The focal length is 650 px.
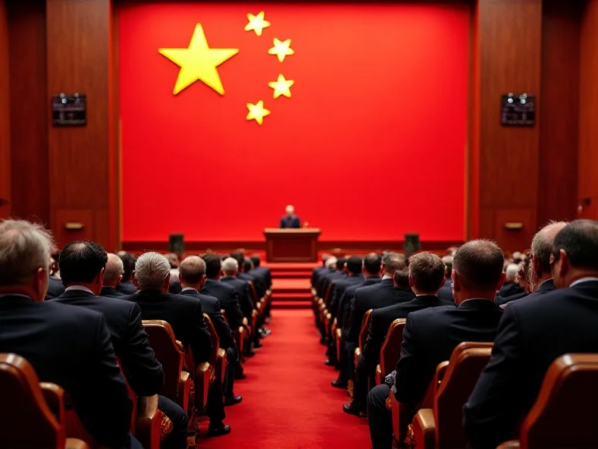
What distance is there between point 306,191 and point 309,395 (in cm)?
929

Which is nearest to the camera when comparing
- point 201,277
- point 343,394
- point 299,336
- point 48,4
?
point 201,277

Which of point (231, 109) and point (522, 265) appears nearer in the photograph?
point (522, 265)

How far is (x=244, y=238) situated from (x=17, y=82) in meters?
5.57

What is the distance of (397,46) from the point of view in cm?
1371

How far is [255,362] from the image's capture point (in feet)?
19.7

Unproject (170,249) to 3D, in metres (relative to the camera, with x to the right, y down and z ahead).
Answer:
(-2.43, 0.48, 12.30)

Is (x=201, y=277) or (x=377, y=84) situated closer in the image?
(x=201, y=277)

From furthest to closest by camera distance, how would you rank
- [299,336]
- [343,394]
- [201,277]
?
[299,336] > [343,394] > [201,277]

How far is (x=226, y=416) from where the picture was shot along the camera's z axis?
13.8 feet

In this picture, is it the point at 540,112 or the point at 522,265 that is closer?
the point at 522,265

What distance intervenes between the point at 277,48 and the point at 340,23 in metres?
1.45

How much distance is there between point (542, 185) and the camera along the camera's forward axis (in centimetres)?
1356

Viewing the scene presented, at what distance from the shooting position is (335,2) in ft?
45.0

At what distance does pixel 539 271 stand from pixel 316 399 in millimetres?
2471

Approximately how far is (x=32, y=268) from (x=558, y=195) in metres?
13.3

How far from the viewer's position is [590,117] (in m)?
12.8

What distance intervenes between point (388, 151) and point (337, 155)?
108cm

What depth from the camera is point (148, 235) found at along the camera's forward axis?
13.7 meters

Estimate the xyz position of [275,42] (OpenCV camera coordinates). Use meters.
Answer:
(-0.49, -3.83, 13.65)

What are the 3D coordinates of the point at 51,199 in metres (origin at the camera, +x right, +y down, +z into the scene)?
(-4.93, -0.50, 12.91)

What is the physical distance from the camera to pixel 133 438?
2.02m

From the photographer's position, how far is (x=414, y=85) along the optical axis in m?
13.7
